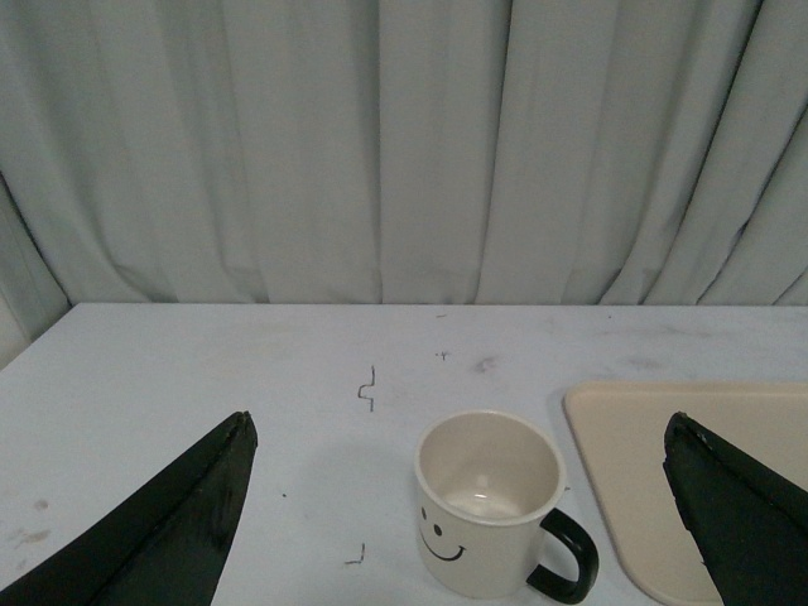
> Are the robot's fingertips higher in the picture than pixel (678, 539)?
Yes.
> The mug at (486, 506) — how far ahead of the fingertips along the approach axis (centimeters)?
17.9cm.
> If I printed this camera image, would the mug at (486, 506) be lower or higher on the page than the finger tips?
Lower.
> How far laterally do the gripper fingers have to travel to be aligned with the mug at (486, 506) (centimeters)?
Right: 5.5cm.
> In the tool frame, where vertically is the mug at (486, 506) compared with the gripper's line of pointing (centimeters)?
Down: 25.1cm.
